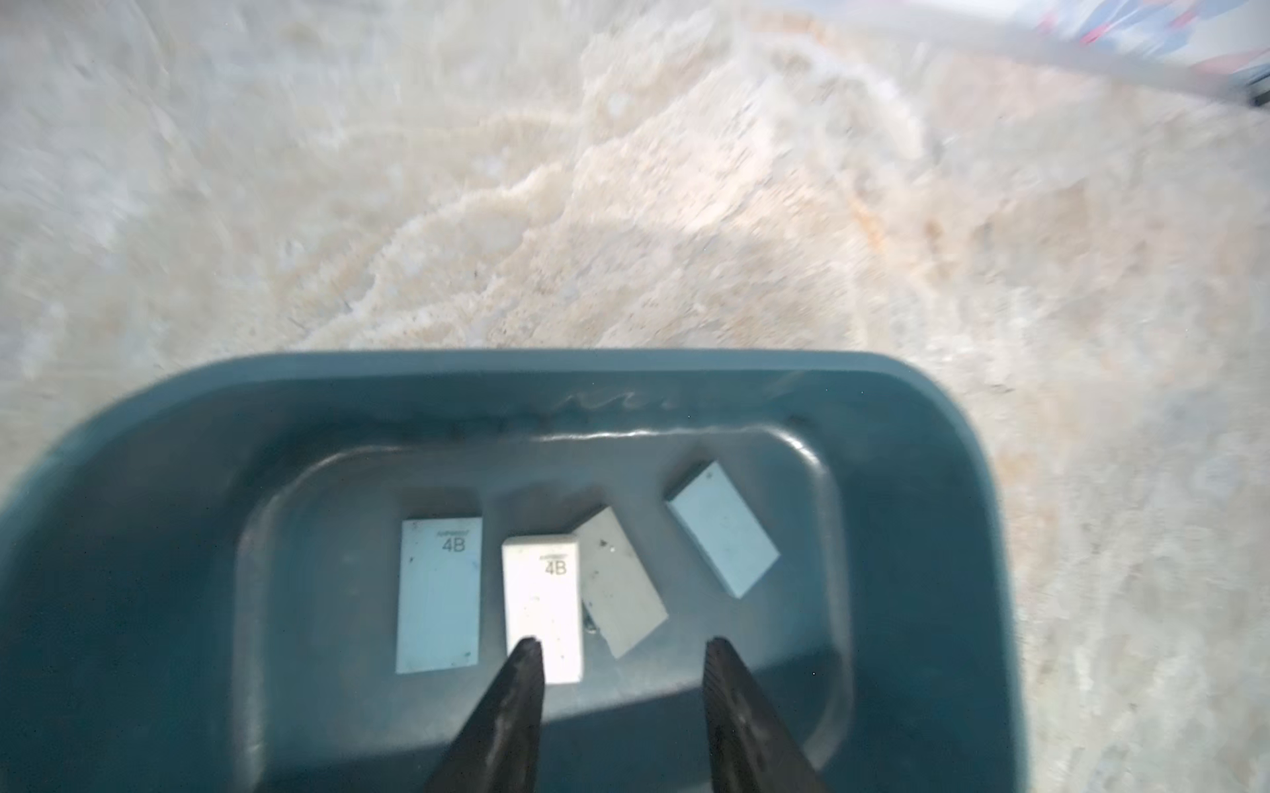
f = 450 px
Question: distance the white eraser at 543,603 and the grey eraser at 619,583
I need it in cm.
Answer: 3 centimeters.

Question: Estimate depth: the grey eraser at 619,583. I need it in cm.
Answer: 16 centimeters.

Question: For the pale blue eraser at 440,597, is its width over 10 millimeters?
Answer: Yes.

